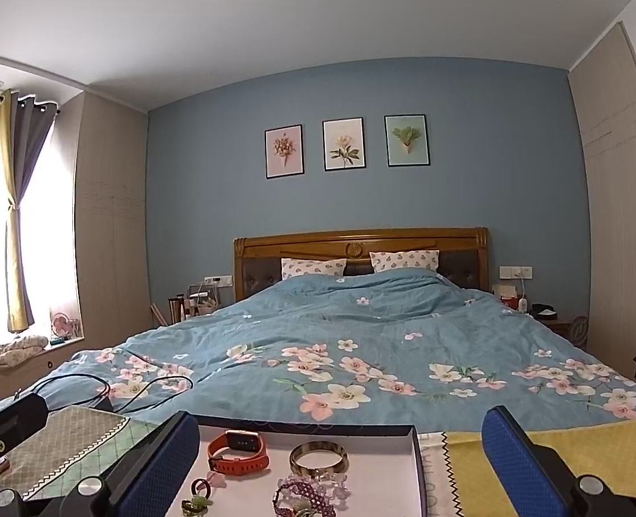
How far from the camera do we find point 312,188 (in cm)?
251.9

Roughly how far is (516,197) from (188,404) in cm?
238.4

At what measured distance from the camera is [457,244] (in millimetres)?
2186

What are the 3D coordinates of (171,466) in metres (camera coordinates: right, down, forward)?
(-0.043, 0.057, 0.080)

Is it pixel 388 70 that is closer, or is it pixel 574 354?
pixel 574 354

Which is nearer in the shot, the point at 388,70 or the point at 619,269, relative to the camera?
the point at 619,269

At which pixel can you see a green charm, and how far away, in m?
[198,498], 0.249 m

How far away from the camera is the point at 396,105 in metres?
2.36

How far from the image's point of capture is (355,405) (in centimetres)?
60.2

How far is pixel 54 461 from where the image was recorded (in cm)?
28.8

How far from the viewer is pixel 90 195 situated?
223.7 centimetres

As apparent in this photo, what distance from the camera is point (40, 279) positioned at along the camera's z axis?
6.591ft

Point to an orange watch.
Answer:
[239,454]

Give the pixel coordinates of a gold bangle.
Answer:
[318,458]

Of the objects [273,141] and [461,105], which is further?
[273,141]

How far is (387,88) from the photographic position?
237.8 cm

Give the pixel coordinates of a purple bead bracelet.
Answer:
(305, 506)

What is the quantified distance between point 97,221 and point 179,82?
1274 mm

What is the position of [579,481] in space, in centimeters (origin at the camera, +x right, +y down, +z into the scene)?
(6.2, 5.0, 5.2)

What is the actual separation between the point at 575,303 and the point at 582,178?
953 millimetres

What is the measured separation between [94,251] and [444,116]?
2.74 m
